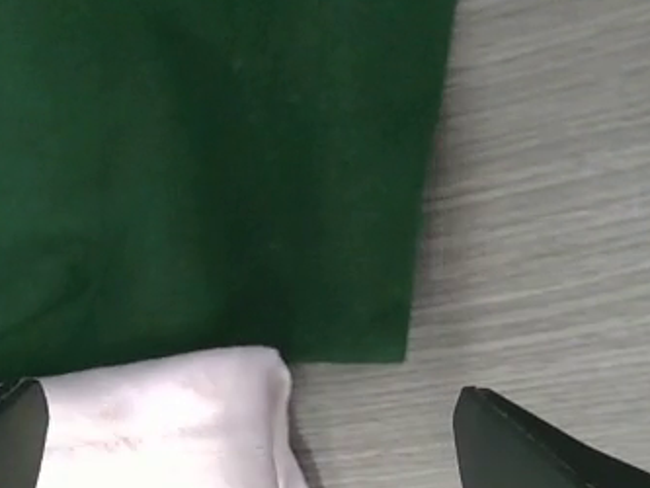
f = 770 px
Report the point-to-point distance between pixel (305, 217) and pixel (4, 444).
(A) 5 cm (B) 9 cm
(B)

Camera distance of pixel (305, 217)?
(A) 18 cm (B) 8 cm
(A)

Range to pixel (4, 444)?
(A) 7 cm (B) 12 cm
(B)

